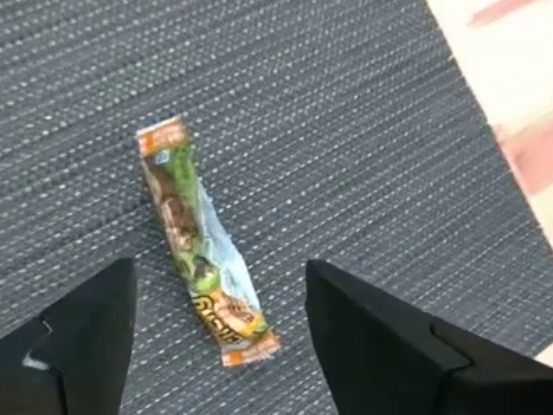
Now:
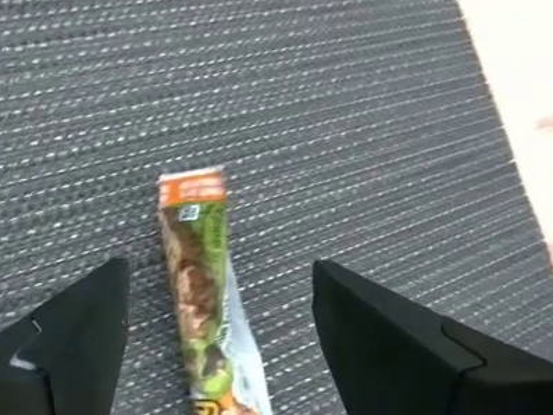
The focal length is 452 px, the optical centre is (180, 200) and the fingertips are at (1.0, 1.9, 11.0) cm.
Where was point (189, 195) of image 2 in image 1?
[160, 142]
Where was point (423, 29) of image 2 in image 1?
out of view
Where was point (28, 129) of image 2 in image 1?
[23, 115]
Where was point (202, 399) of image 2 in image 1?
[197, 296]
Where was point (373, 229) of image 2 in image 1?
[328, 142]
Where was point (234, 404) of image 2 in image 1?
[223, 296]
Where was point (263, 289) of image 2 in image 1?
[239, 207]
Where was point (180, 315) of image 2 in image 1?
[169, 237]
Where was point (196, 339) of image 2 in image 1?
[184, 252]
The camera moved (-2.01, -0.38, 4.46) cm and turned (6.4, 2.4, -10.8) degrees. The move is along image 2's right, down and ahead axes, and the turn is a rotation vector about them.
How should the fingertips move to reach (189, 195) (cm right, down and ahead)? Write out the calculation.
Same point in image 1: (160, 142)
Lens distortion: small
With the camera's turn undone = (160, 142) rotated by (-6.4, -2.4, 10.8) degrees = (148, 188)
Disparity in x = 148 - 189 = -41 px
Pixels from centre = 148 - 180 = -32 px
Depth = (focal length × move right - pixels from centre × move ahead) / disparity = (452 × (-2.01) - (-32) × 4.46) / (-41) = (-908.52 - (-142.72)) / (-41) = -765.8 / (-41) = 18.7 cm
Right of the camera = (x - centre x) × depth / focal length = (189 - 180) × 18.7 / 452 = 0.4 cm
Down from the camera = (y - centre y) × depth / focal length = (195 - 200) × 18.7 / 452 = -0.2 cm
Offset = (right, down, depth) - fingertips = (0.4, -0.2, 18.7) - (1.0, 1.9, 11.0) = (-0.6, -2.1, 7.7) cm
Is that point where the fingertips would close? no
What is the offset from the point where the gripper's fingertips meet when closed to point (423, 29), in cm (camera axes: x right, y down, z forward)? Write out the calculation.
Same point in image 1: out of view, so can't triangulate
Depth ≈ 26.5 cm
Right of the camera ≈ 14.4 cm
Down from the camera ≈ -10.1 cm
Offset = (right, down, depth) - fingertips = (14.4, -10.1, 26.5) - (1.0, 1.9, 11.0) = (13.4, -12.0, 15.5) cm
Is that point where the fingertips would close? no
